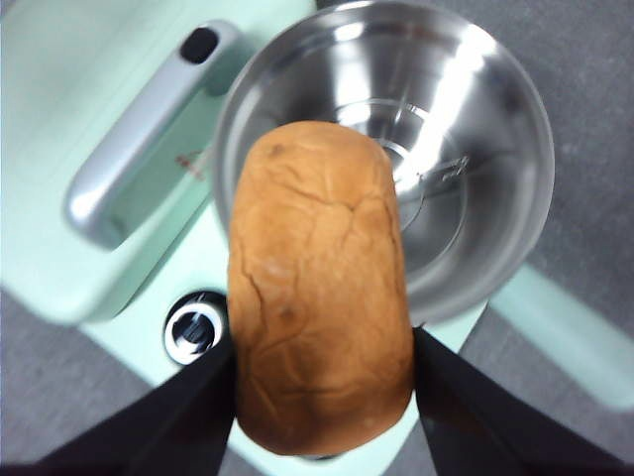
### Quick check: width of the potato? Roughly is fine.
4 cm

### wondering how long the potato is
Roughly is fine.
8 cm

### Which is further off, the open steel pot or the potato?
the open steel pot

